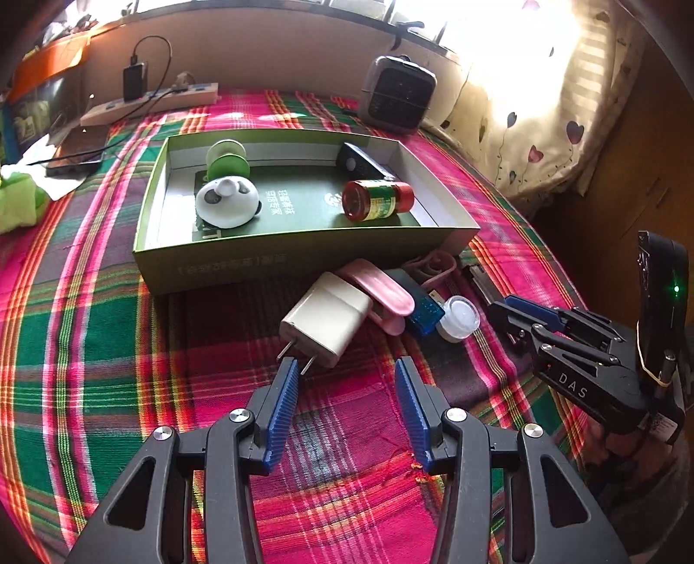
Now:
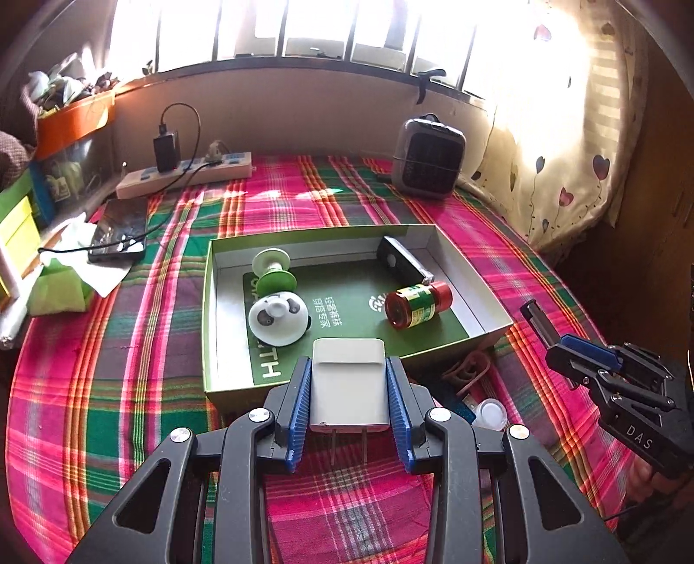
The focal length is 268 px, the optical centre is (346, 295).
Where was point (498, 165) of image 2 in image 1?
[468, 118]
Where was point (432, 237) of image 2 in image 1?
[395, 153]
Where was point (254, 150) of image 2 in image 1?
[222, 83]
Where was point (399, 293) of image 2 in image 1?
[358, 182]
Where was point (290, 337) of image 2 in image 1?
[237, 219]
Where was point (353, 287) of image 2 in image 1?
[310, 186]
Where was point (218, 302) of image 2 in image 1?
[168, 194]
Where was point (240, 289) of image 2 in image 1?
[191, 184]
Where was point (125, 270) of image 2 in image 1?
[79, 181]
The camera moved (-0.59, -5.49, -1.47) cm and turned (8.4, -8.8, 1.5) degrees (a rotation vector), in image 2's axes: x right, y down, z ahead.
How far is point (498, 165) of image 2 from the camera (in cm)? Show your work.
Match in image 1: (468, 118)
Lens distortion: too large to triangulate
Depth by eye ≈ 54.1 cm
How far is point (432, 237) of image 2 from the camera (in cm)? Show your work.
Match in image 1: (395, 153)
Lens distortion: too large to triangulate
Depth by eye ≈ 29.4 cm
